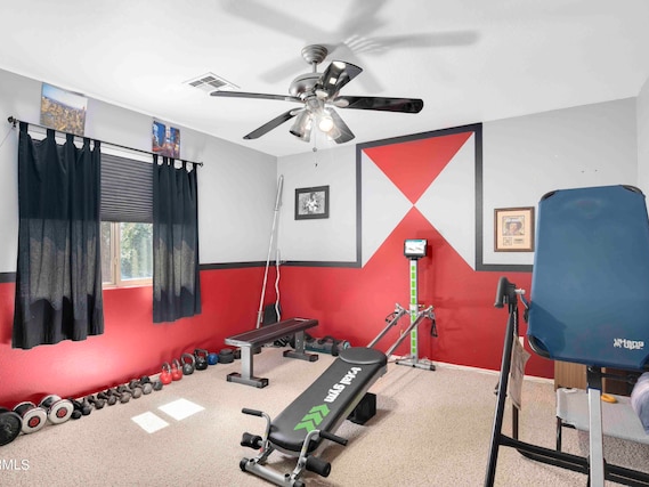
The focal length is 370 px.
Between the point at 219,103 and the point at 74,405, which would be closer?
the point at 74,405

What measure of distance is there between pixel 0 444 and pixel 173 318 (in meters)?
1.60

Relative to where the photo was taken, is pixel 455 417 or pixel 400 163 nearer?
pixel 455 417

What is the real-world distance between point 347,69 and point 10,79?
8.36 feet

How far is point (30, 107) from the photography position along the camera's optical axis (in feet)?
9.09

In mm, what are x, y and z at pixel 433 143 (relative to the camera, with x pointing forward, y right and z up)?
(4208, 1236, 1138)

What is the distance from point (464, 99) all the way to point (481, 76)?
43cm

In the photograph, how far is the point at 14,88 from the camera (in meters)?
2.68

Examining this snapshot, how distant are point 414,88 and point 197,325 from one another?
10.8ft

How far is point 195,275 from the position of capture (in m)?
4.02

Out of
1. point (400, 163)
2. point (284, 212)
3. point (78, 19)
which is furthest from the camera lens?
point (284, 212)

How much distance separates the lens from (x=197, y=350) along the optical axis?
13.2ft

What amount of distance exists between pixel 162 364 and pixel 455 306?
3.17 meters

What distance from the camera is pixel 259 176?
5023 mm

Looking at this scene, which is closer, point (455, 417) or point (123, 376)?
point (455, 417)

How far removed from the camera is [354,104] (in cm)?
240

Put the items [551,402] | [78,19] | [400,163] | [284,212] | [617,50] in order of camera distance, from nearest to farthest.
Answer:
[78,19]
[617,50]
[551,402]
[400,163]
[284,212]

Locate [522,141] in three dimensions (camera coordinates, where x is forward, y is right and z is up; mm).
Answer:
(3764, 1991, 1022)

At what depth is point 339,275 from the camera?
484 centimetres

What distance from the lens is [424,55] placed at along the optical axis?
2570mm

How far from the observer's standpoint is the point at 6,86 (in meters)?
2.64

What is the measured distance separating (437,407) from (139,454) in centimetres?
223

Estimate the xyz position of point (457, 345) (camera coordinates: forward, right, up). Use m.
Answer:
(4.09, 1.46, -1.11)
